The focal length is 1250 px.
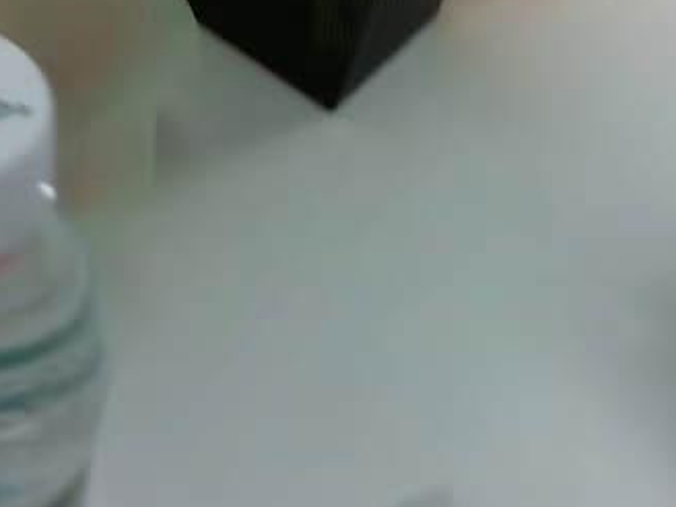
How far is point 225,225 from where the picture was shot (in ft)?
1.295

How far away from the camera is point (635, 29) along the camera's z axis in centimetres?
49.0

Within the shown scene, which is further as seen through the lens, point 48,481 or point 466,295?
point 466,295

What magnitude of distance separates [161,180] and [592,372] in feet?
0.484

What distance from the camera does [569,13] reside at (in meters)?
0.487

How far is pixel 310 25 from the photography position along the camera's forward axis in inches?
16.13

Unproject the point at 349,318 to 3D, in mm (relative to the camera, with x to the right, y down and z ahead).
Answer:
(3, 20, 384)

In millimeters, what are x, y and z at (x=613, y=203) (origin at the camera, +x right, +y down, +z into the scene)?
(94, -17, 435)

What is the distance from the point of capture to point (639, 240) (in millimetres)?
429

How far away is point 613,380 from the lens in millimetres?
393

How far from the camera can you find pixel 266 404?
14.23 inches

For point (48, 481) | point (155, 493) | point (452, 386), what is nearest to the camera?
point (48, 481)

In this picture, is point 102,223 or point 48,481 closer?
point 48,481

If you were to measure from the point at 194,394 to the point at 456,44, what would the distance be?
180 millimetres

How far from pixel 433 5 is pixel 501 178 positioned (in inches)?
2.83

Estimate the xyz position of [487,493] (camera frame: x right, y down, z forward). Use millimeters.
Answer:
(42, 68, 361)

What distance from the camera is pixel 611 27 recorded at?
1.599 ft

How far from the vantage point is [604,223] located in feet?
1.409

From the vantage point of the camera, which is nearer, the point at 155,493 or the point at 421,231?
the point at 155,493

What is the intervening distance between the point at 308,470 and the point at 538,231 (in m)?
0.122

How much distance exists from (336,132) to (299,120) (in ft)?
0.044

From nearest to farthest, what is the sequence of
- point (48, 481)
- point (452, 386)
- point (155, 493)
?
point (48, 481) → point (155, 493) → point (452, 386)

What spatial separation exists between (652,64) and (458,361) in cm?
16.3
